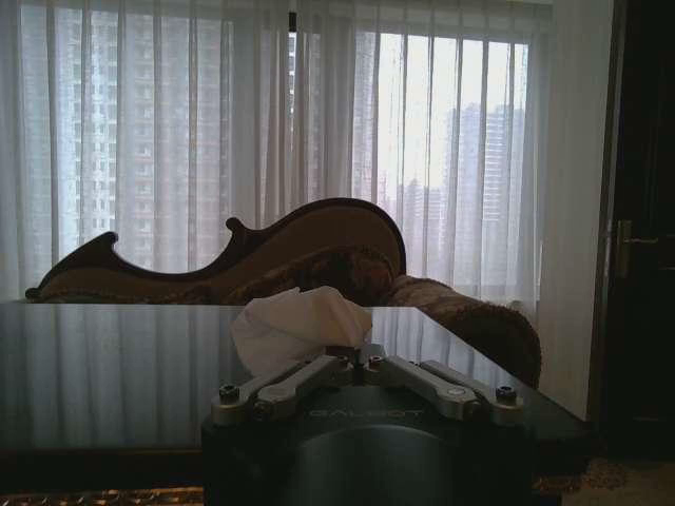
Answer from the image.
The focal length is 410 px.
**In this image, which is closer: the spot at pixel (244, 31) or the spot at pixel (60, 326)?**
The spot at pixel (60, 326), by the look of it.

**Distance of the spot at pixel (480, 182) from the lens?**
Depth: 2.58 meters.

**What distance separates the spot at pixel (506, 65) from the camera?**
It's 2.57 meters away.

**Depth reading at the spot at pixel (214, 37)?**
2.36 meters.

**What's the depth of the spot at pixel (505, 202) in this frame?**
Close to 2.61 meters.

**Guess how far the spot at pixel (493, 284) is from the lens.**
Estimated at 2.63 meters.

